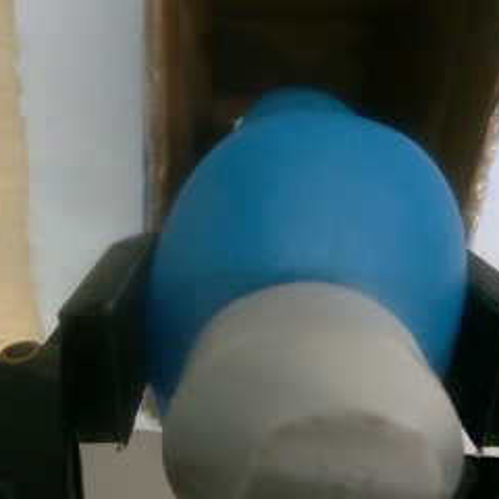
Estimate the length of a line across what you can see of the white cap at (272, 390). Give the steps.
Real span ~ 3.4 cm
Endpoints: (177, 390), (443, 390)
Span in pixels = 443 - 177 = 266 px
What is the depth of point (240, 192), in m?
0.080
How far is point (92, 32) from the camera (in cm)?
27.7
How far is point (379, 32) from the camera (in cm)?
26.4
